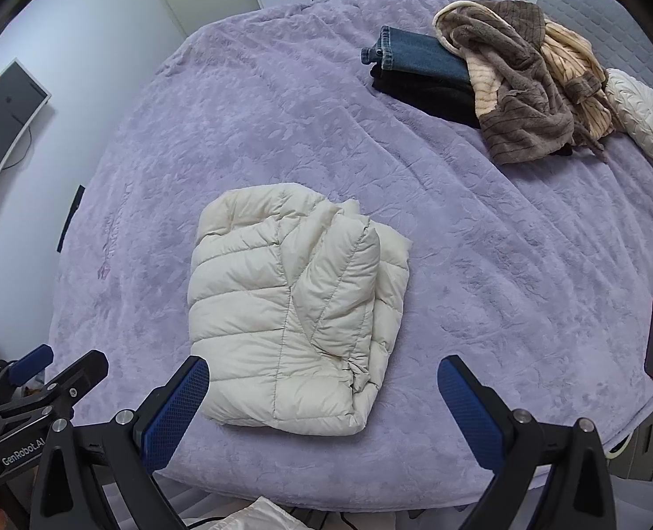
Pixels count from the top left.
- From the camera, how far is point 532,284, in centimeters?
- 27.2 cm.
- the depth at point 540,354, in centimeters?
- 23.9 cm.
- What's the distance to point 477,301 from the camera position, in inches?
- 11.2 in.
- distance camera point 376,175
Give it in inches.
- 14.4 in.
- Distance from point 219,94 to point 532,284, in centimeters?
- 72.3 cm.
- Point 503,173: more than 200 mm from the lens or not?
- Yes.
